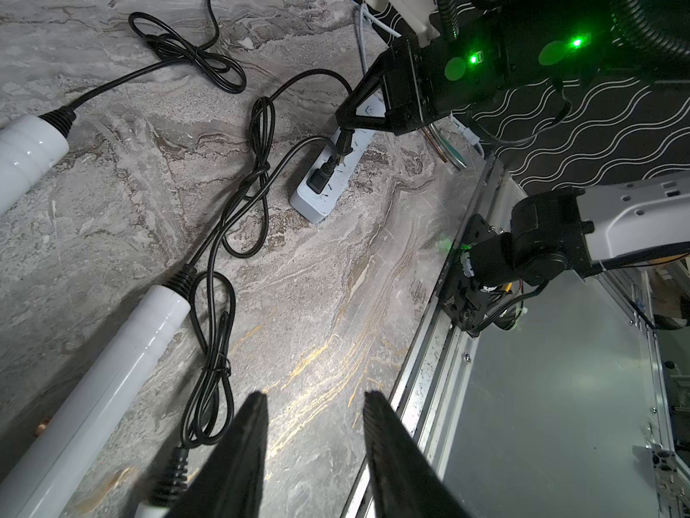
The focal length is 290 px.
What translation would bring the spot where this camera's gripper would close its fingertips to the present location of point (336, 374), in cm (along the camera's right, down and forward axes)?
(-0.1, 6.1, 19.7)

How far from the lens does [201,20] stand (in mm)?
331

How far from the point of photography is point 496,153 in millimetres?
631

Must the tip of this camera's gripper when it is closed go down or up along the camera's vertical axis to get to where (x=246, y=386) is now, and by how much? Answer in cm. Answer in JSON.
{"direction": "down", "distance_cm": 5.6}

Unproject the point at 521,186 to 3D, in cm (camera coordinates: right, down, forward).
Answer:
(37.1, -14.6, 64.9)

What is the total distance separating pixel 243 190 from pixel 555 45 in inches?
10.64

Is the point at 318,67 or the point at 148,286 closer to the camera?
the point at 148,286

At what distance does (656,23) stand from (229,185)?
0.330 m

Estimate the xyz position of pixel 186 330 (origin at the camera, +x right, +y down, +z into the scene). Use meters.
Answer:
(-0.133, 0.055, 0.233)

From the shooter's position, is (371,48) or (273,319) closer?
(273,319)

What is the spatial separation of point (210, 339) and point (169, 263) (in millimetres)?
74

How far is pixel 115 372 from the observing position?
0.176m

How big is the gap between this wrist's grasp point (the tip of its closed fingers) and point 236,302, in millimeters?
177

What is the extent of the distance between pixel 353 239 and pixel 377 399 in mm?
275

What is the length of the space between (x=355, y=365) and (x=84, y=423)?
0.220 m

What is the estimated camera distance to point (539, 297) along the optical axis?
539 millimetres

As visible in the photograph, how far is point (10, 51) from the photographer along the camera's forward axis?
8.44 inches

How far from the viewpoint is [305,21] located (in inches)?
17.23

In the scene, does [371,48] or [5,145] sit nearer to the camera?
[5,145]

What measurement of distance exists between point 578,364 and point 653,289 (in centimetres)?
52.5

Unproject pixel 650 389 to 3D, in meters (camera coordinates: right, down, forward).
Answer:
(0.597, 0.237, 0.647)

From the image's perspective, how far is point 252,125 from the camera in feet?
1.054

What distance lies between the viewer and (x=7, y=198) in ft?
0.560

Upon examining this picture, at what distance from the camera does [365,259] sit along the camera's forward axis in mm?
359

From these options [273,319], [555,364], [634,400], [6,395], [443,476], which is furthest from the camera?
[634,400]

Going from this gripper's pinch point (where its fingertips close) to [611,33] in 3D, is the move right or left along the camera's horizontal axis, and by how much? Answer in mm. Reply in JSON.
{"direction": "right", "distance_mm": 181}

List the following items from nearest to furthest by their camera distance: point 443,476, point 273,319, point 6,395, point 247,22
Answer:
1. point 6,395
2. point 273,319
3. point 443,476
4. point 247,22
